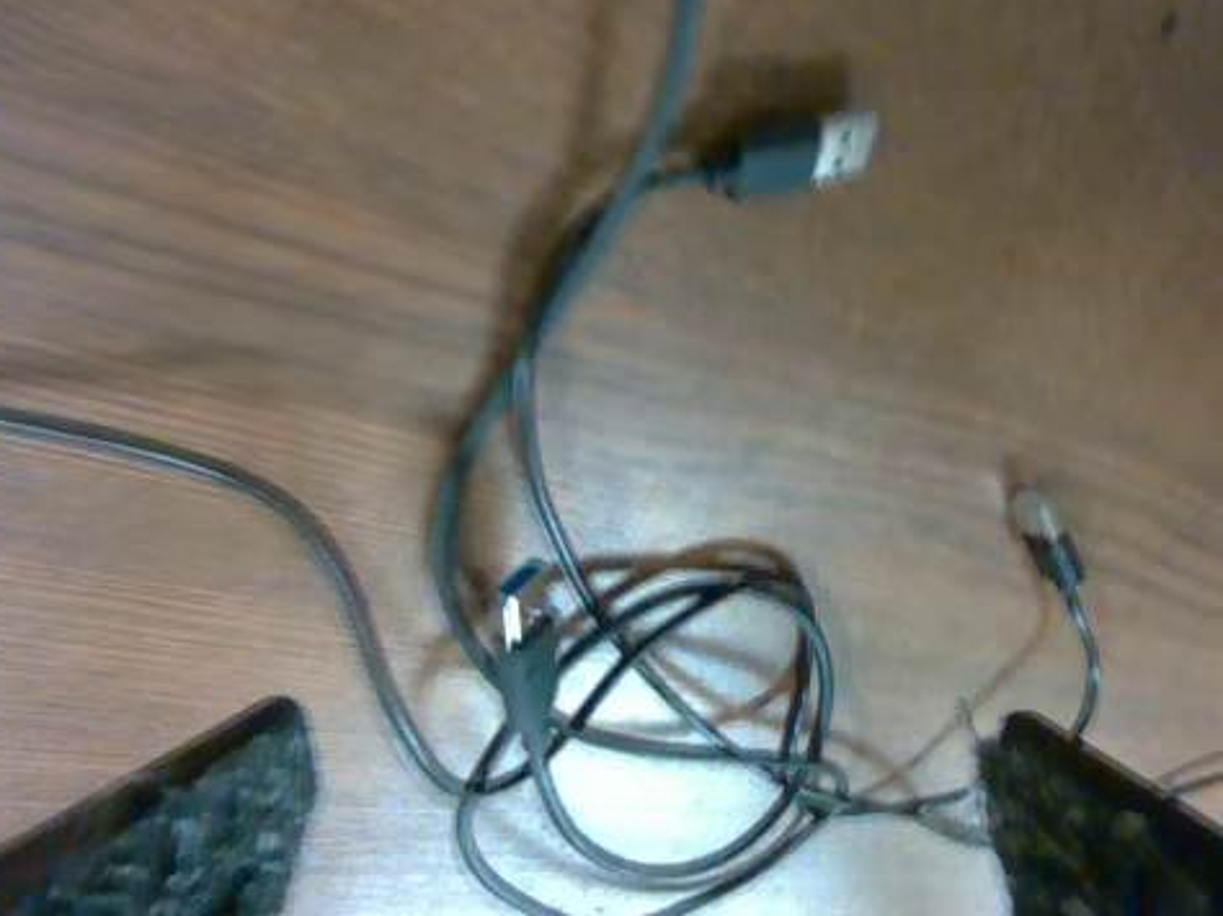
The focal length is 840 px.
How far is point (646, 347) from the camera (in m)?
0.175
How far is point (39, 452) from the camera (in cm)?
14.4
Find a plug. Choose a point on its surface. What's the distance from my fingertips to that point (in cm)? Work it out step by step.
Where the fingertips would meet: at (659, 750), depth: about 9.5 cm
Plug: at (801, 156), depth: about 15.7 cm
Ahead = object depth - fingertip depth = 15.7 - 9.5 = 6.2 cm
Right of the fingertips: about 2.6 cm
Down from the fingertips: about -8.9 cm
Total distance = sqrt(ahead^2 + right^2 + down^2) = sqrt(6.2^2 + 2.6^2 + (-8.9)^2) = 11.2 cm
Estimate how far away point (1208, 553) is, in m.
0.285
